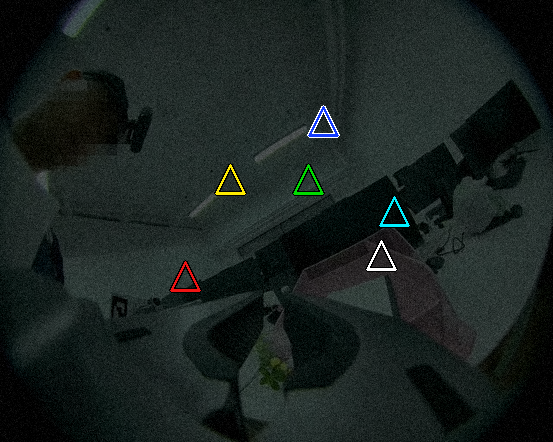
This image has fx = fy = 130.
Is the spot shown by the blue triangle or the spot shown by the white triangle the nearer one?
It looks like the spot shown by the white triangle is nearer.

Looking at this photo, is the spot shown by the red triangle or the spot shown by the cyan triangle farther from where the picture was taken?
The farther one is the spot shown by the red triangle.

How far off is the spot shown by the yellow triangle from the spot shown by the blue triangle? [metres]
Best guess: 2.73 m.

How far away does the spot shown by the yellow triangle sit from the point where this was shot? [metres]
It's 3.09 m away.

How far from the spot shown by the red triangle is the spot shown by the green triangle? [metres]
Roughly 4.02 m in a straight line.

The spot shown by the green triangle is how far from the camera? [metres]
3.19 m, roughly.

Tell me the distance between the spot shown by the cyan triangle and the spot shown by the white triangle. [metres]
Best guess: 0.28 m.

